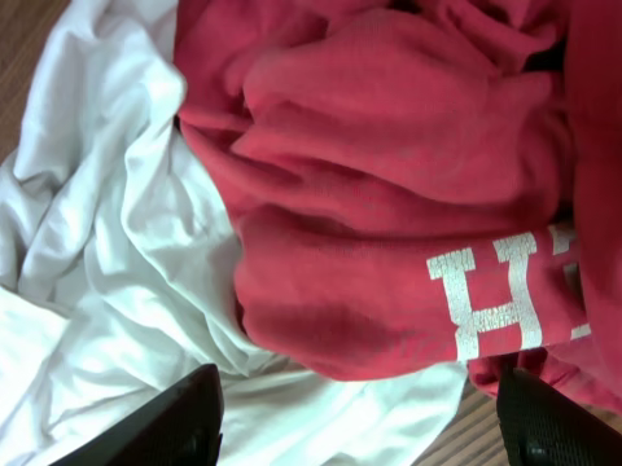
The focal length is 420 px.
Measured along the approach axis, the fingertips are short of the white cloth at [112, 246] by 13.3 cm.
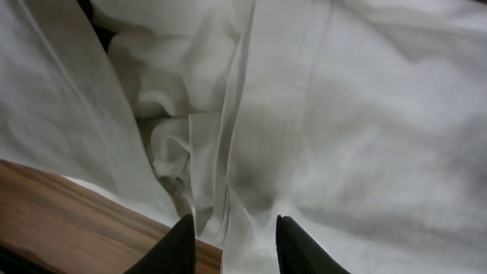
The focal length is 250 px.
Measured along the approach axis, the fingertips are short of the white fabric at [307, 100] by 3.3 cm.
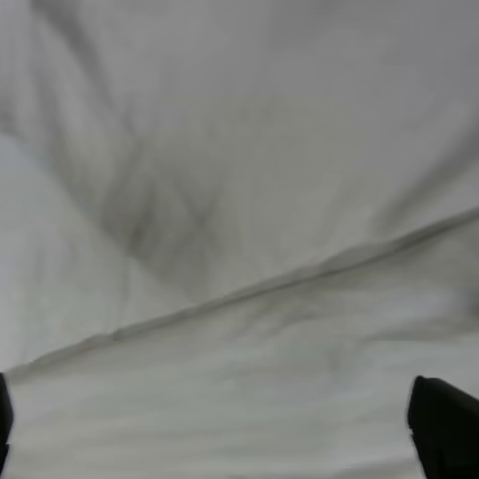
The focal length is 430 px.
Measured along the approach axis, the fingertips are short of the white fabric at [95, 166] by 12.8 cm.
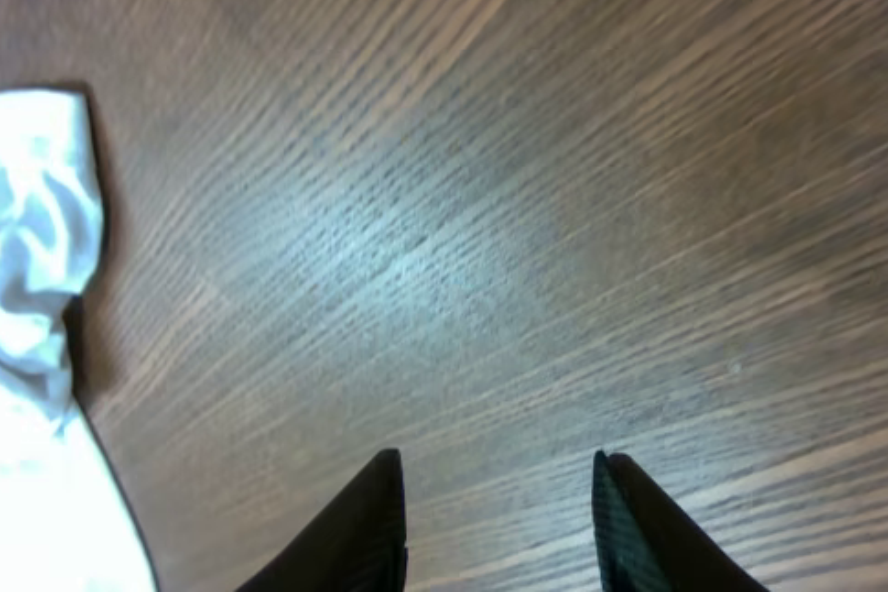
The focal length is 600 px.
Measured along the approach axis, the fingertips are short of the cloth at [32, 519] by 17.2 cm.
